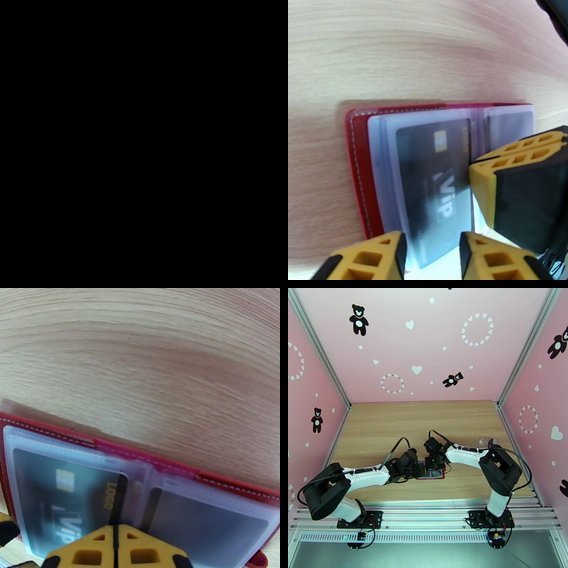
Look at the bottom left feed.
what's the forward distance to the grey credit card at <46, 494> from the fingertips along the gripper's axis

9 mm

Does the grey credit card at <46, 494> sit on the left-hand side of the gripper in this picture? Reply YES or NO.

YES

